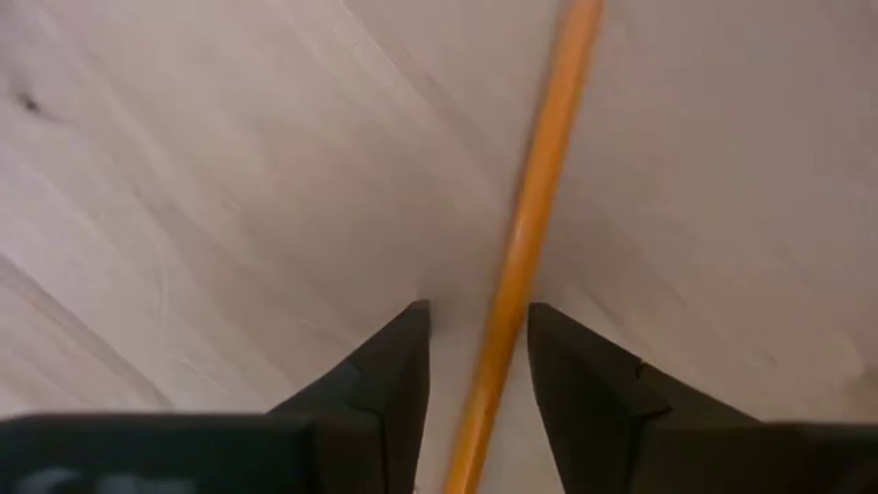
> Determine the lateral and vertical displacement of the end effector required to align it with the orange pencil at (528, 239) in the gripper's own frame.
Right 1.1 centimetres; up 2.0 centimetres
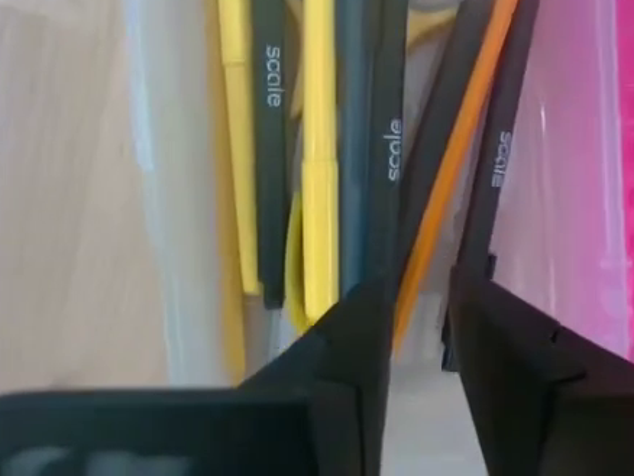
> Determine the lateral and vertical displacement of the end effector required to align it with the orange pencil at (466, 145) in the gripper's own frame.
Right 2.1 centimetres; up 2.2 centimetres
